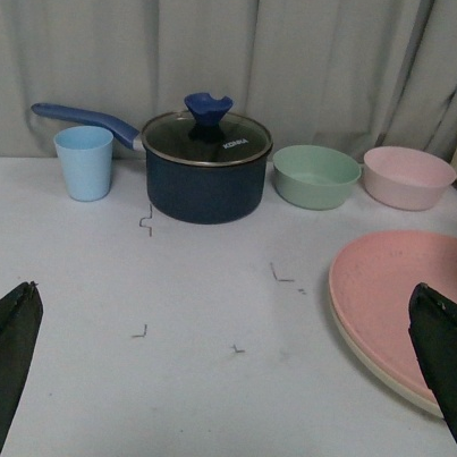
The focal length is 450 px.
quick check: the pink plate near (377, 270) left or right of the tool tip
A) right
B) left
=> A) right
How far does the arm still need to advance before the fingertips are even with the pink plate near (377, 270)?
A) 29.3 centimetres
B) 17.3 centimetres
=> A) 29.3 centimetres
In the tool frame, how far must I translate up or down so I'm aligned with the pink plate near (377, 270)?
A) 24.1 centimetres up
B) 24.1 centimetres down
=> B) 24.1 centimetres down
